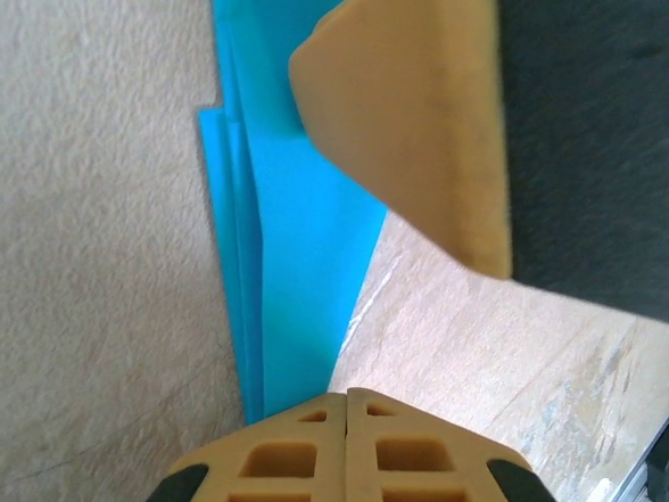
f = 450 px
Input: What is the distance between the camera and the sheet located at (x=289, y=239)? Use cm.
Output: 8.1cm
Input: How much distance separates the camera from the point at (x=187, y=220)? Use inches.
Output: 2.8in
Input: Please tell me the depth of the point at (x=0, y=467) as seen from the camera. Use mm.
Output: 66mm
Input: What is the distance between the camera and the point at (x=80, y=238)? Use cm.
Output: 6.3cm
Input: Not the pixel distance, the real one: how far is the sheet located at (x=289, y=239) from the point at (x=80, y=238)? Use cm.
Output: 3.3cm
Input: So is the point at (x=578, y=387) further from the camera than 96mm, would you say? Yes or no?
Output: yes
